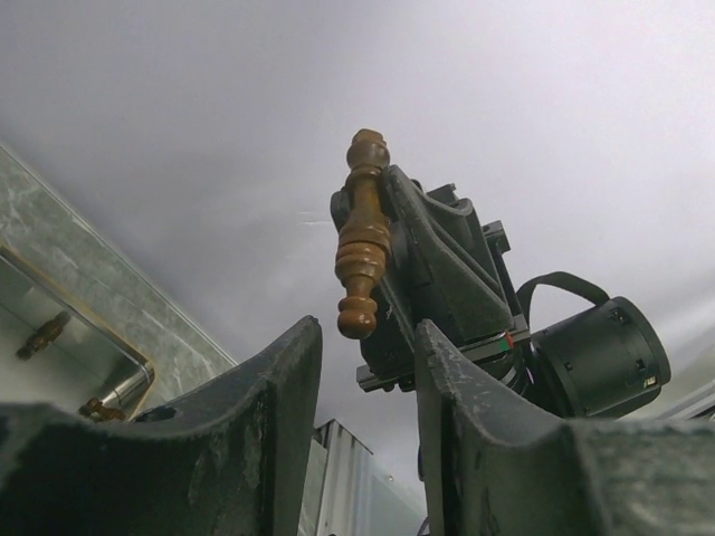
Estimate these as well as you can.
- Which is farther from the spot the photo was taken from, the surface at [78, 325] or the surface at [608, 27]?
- the surface at [608, 27]
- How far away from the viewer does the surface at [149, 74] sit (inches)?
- 22.1 inches
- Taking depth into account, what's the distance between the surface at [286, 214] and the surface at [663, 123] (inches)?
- 18.8 inches
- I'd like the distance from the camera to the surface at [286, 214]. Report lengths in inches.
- 24.3 inches
